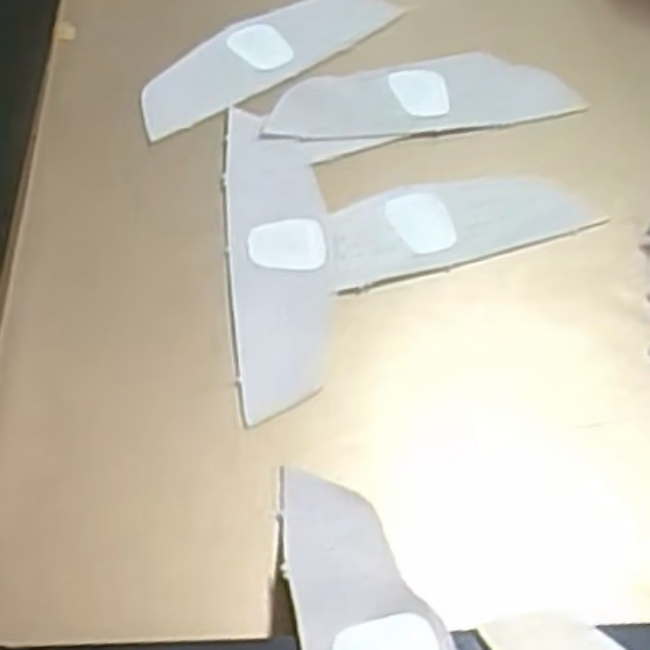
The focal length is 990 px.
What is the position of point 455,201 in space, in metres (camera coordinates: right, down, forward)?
(0.069, -0.066, 0.531)

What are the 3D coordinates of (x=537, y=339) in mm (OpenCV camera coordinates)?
(103, 7, 489)

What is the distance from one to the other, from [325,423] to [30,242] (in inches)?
7.19

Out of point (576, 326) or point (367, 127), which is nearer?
point (576, 326)

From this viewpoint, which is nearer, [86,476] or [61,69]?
[86,476]

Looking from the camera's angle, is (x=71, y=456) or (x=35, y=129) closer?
(x=71, y=456)

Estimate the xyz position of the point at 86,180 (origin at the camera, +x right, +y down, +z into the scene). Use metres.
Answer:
(-0.129, -0.078, 0.529)

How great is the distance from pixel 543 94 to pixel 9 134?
1151 mm

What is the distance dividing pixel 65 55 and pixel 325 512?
321 mm

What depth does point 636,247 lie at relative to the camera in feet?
1.748

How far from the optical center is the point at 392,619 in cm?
37.9

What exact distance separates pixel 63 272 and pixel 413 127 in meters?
0.211

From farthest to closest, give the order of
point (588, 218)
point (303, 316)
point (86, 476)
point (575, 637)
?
point (588, 218), point (303, 316), point (86, 476), point (575, 637)

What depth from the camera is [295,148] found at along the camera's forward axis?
54.1cm

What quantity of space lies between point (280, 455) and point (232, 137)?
7.45 inches

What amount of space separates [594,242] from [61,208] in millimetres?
283

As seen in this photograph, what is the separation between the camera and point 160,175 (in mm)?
527

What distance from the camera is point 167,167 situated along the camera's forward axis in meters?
0.529

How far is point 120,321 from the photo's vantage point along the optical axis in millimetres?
476

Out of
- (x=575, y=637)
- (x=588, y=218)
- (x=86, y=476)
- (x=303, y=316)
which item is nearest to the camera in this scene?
(x=575, y=637)

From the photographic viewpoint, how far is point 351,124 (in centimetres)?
55.7

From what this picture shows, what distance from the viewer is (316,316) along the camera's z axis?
48.3 centimetres

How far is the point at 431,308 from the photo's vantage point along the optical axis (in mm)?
495
